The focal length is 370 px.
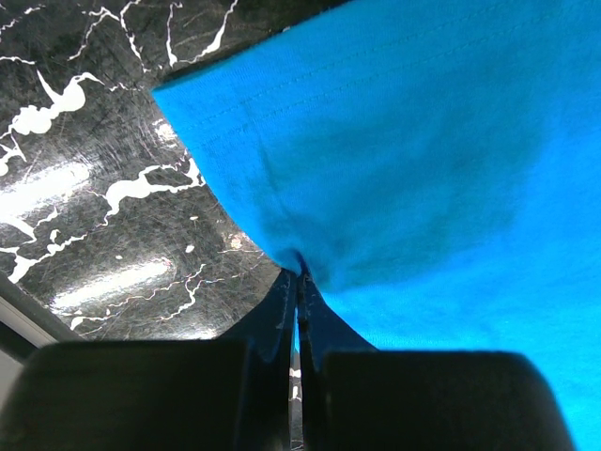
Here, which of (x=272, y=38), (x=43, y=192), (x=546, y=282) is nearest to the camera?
(x=272, y=38)

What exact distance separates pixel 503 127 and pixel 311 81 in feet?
0.198

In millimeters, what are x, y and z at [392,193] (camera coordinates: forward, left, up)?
(125, -31, 12)

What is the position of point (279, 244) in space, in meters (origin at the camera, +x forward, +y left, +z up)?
(0.138, 0.009, -0.006)

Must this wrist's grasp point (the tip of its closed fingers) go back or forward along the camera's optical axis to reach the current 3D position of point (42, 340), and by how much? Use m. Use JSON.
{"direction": "forward", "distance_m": 0.035}

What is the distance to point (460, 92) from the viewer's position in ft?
0.343

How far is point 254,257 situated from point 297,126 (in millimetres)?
57

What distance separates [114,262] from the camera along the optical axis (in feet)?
0.486

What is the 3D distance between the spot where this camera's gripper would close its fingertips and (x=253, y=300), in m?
0.025

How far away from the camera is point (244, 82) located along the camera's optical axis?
10.3cm

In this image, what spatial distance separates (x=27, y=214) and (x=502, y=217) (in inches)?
6.84

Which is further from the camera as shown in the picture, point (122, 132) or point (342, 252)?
point (342, 252)

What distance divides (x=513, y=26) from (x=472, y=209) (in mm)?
57

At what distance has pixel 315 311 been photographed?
96 mm

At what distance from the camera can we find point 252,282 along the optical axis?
15.3 cm

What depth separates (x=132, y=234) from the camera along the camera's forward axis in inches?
5.47

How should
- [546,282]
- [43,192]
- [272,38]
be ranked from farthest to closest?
1. [546,282]
2. [43,192]
3. [272,38]

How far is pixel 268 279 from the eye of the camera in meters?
0.152

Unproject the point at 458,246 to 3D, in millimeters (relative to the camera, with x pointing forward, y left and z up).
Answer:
(137, -59, -7)

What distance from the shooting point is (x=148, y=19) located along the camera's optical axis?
0.095 m

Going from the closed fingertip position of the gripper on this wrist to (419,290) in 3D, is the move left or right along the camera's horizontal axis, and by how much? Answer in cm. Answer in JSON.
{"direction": "right", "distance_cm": 5.0}

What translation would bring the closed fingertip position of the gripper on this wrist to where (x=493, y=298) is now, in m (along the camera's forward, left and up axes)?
(0.006, -0.083, -0.010)

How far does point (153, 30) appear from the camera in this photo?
0.097 meters

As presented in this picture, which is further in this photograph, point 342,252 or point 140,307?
point 140,307

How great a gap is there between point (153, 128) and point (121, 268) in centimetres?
6.6

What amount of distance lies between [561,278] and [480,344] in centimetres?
4.7

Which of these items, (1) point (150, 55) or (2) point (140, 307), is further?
(2) point (140, 307)
